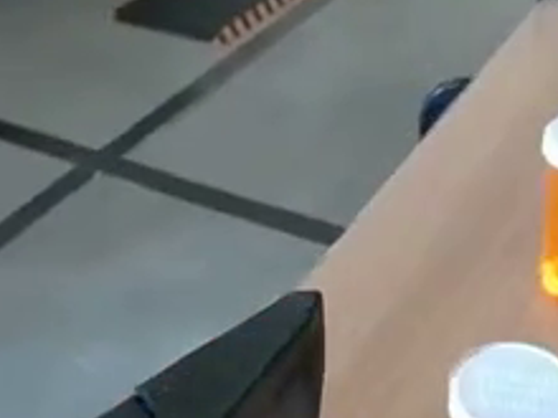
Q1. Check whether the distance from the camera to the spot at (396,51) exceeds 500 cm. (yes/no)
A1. no

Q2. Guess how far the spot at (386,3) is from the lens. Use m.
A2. 2.699 m

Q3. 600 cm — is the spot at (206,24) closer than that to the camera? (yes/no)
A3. yes

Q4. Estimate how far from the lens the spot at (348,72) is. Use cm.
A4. 236.9 cm

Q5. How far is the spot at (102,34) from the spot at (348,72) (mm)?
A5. 808 mm

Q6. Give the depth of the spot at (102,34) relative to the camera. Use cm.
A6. 267.7 cm

